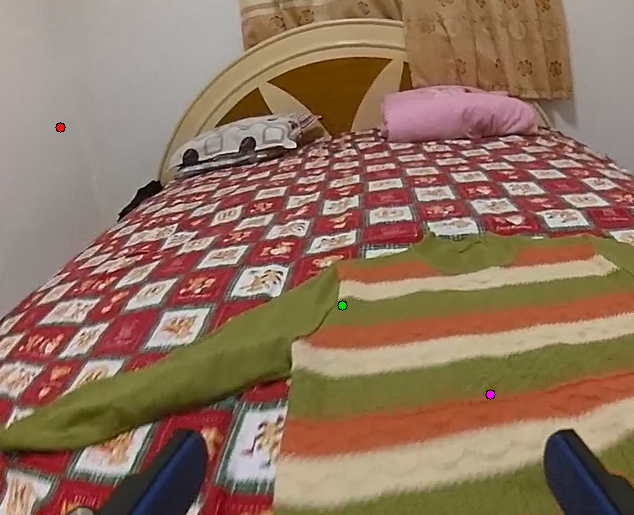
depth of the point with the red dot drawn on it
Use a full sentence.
From where the picture was taken, the point with the red dot drawn on it is about 1811mm away.

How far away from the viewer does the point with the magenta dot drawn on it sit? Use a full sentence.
The point with the magenta dot drawn on it lies at roughly 266mm from the camera.

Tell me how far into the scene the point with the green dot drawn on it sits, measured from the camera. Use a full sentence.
The camera is separated from the point with the green dot drawn on it by 432mm.

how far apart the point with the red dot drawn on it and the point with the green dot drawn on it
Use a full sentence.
In the real scene, the point with the red dot drawn on it and the point with the green dot drawn on it are separated by 2155mm, point to point.

